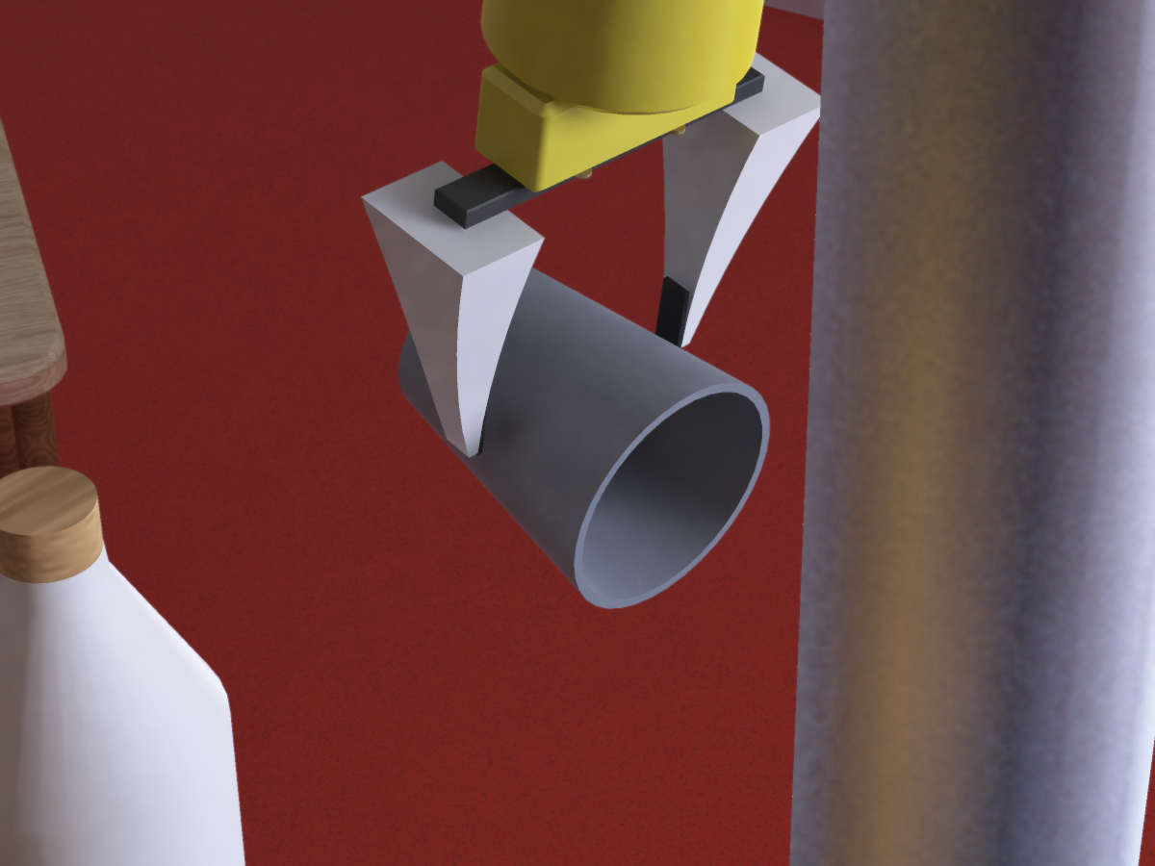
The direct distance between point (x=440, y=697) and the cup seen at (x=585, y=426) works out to 1.7 m.
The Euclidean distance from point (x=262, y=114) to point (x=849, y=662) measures 2.8 m.
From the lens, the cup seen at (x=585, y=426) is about 0.9 m away.
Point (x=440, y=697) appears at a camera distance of 2.6 m.
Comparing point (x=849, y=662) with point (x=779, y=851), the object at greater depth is point (x=779, y=851).
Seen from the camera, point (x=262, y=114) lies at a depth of 3.3 m.
